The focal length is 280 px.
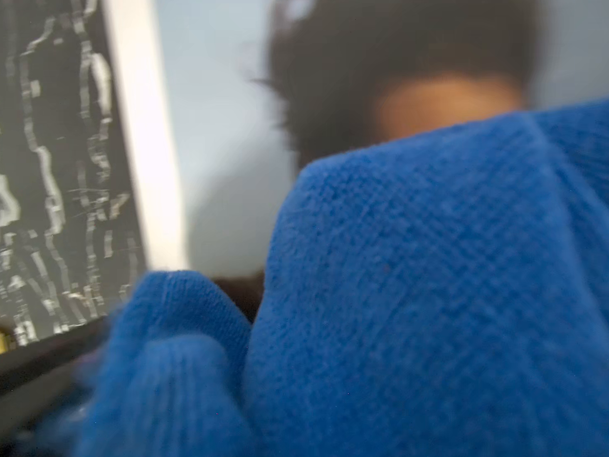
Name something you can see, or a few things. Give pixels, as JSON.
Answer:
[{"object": "cloth", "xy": [455, 300]}]

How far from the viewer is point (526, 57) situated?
75 mm

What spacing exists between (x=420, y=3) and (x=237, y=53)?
0.067 metres

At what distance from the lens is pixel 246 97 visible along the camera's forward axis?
112mm

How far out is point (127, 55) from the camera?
13.4cm

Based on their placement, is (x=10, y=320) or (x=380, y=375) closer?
(x=380, y=375)

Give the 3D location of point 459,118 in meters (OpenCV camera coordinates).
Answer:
(0.049, -0.032, 0.084)

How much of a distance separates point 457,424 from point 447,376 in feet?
0.033

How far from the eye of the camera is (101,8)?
135mm

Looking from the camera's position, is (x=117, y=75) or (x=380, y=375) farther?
(x=117, y=75)

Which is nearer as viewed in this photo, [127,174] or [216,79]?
[216,79]

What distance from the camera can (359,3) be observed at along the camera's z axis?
88 millimetres

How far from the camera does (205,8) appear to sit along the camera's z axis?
11.1 centimetres

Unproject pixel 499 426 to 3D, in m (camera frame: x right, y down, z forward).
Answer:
(0.045, 0.042, 0.060)

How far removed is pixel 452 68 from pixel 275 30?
0.062 metres

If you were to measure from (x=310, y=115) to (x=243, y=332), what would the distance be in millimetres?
74

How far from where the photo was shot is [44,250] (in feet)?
0.647

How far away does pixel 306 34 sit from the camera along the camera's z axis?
0.097 metres
